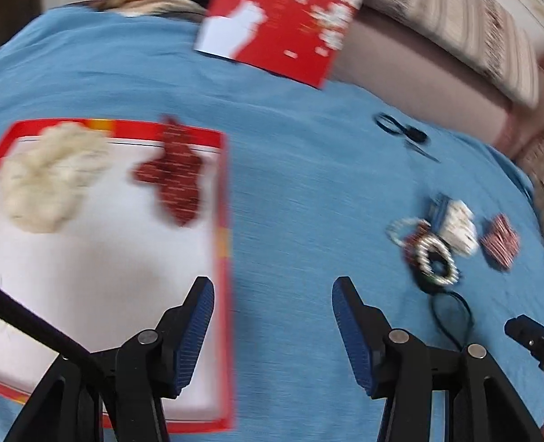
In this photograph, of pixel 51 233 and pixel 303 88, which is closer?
pixel 51 233

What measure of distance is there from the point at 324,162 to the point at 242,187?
11.5 cm

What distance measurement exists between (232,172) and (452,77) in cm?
56.2

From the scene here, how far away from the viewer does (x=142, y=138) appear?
257mm

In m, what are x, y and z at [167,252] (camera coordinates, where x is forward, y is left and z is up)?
(0.206, 0.082, -0.025)

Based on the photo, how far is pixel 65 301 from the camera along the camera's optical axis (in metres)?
0.16

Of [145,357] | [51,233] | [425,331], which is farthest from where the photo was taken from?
[425,331]

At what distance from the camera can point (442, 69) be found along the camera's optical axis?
0.46 m

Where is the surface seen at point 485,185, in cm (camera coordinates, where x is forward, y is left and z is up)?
(45.4, -45.4, 7.1)

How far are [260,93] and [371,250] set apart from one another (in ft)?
0.89

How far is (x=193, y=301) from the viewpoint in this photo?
0.10 m

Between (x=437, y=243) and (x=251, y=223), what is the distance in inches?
9.09

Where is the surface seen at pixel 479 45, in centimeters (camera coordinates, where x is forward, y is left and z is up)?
(37.6, -44.8, 37.5)

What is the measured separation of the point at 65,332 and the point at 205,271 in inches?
4.84

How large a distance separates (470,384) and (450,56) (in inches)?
25.87

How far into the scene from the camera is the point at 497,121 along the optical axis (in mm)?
511

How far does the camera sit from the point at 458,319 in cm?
26.2

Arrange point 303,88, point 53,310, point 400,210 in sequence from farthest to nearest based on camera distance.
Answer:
point 303,88 > point 400,210 > point 53,310

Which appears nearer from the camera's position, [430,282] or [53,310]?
[53,310]

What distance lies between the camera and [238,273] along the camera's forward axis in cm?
22.8

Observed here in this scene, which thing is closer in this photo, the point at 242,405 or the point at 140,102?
the point at 242,405

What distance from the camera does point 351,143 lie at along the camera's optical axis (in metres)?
0.37

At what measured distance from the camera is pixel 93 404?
5.0cm
